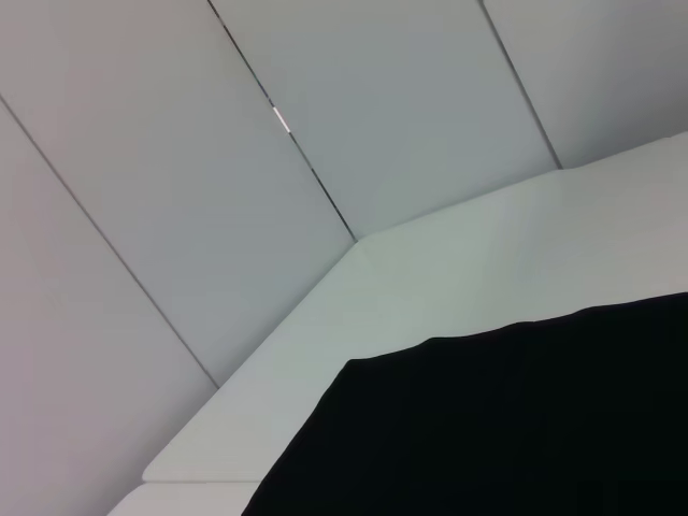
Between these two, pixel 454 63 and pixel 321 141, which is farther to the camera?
pixel 321 141

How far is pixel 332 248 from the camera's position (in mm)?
1141

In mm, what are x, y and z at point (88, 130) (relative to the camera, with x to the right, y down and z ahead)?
(-347, -172, 871)

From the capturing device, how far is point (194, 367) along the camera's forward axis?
3.073ft

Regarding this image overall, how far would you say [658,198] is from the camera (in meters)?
0.695

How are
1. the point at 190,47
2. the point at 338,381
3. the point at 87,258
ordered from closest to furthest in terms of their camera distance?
1. the point at 338,381
2. the point at 87,258
3. the point at 190,47

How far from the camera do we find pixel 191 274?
952 mm

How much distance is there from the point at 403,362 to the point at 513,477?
239 millimetres

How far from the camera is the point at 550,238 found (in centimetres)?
75.5

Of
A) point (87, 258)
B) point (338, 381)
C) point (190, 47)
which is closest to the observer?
point (338, 381)

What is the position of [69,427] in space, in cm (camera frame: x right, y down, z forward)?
(-34.8, 20.6, 81.3)

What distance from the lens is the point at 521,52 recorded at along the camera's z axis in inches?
33.81

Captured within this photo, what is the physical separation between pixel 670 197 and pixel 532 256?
150 millimetres

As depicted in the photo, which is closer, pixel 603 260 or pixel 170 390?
pixel 603 260

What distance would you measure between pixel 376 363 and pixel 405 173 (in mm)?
425

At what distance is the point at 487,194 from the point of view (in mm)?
1001

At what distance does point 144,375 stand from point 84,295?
0.135 metres

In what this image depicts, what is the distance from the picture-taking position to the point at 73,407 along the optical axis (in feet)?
2.691

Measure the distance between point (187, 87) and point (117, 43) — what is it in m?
0.113

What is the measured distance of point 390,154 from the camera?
1036mm

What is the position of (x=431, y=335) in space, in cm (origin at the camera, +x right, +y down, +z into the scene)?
(8.7, 8.1, 70.3)

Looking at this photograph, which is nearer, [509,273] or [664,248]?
[664,248]

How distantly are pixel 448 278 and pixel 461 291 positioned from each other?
2.21 inches
